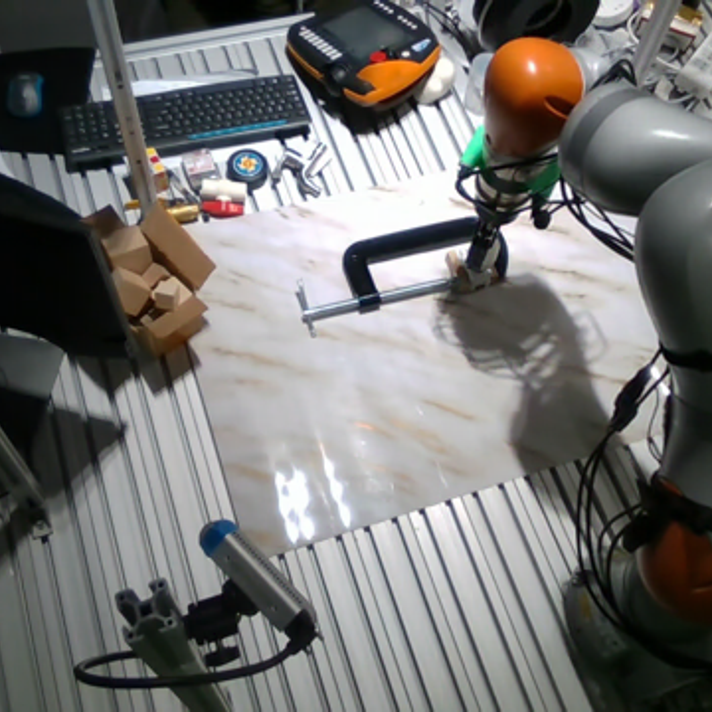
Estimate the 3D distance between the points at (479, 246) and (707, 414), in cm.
55.6
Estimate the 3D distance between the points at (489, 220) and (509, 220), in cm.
3.0
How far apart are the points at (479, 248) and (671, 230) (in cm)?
57.8
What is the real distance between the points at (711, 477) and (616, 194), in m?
0.318
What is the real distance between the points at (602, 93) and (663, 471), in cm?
42.5
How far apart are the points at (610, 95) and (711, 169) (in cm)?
19.8
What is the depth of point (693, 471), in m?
0.935
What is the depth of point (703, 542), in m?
0.935
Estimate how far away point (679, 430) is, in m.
0.950
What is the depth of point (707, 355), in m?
0.871
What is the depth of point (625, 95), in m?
0.990
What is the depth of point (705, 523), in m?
0.931
